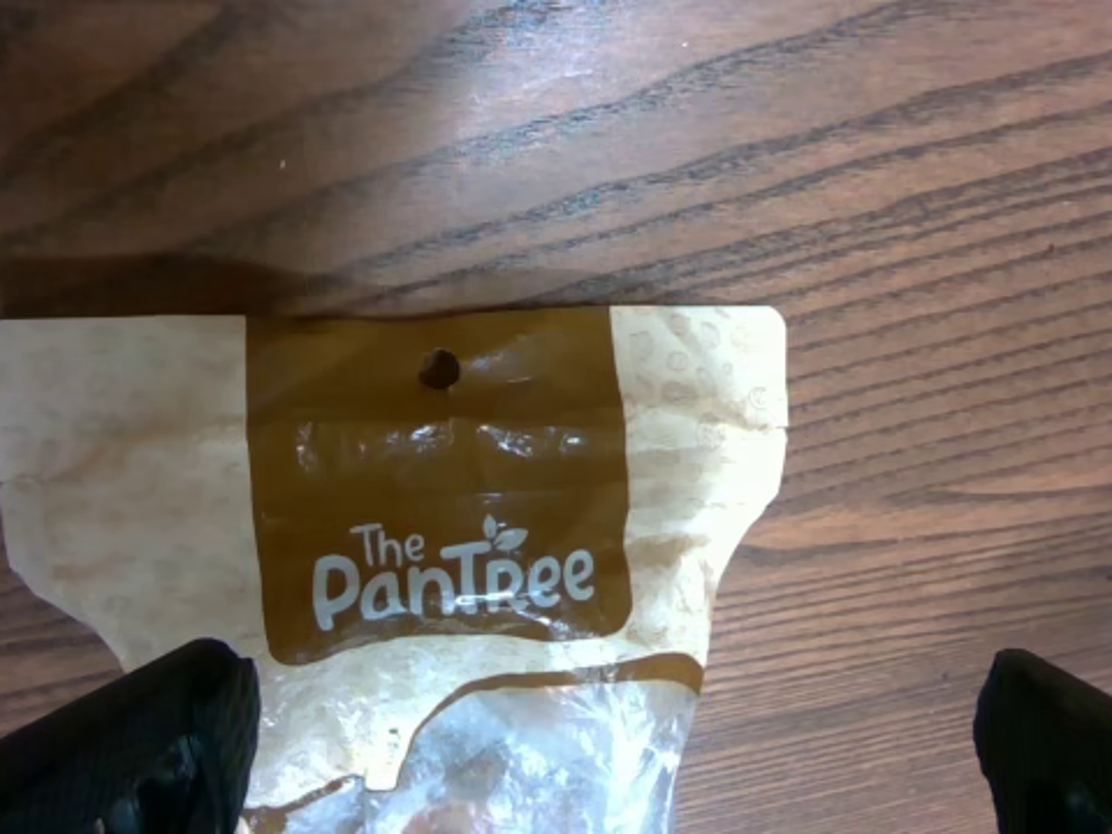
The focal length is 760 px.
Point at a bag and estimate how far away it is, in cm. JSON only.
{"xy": [441, 522], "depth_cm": 13.9}
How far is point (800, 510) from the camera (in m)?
0.196
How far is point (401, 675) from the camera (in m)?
0.149
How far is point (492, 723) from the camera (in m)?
0.162
